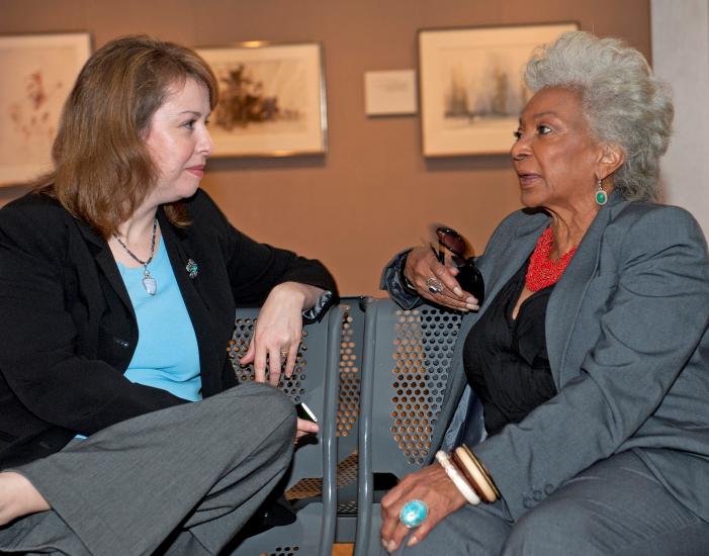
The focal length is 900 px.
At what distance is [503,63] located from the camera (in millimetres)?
6809

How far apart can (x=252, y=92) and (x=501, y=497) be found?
5.35 m

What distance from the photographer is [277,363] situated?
8.14 feet

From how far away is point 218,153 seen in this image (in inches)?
274

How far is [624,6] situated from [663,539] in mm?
5681

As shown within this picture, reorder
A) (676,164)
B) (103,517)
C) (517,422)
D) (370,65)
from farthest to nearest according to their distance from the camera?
(370,65), (676,164), (517,422), (103,517)

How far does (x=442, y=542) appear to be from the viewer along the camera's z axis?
6.73 feet

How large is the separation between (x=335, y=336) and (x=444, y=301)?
1.08ft

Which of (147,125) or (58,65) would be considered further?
(58,65)

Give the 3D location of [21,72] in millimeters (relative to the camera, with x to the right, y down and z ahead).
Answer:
(-2593, -1604, 7023)

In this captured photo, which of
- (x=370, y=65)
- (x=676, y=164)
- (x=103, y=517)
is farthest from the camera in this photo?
(x=370, y=65)

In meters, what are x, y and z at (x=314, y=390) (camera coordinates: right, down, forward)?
(-0.12, 0.32, 2.60)

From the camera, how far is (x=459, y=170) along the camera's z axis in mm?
6910

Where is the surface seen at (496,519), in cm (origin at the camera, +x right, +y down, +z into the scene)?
(33, 57, 212)

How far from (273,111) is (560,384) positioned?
201 inches

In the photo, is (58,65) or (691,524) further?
(58,65)

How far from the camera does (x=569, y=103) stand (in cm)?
254

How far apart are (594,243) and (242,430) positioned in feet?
3.30

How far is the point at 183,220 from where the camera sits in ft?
8.87

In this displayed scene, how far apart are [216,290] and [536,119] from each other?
1.04 meters

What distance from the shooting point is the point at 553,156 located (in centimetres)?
254

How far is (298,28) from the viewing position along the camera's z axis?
22.7 ft
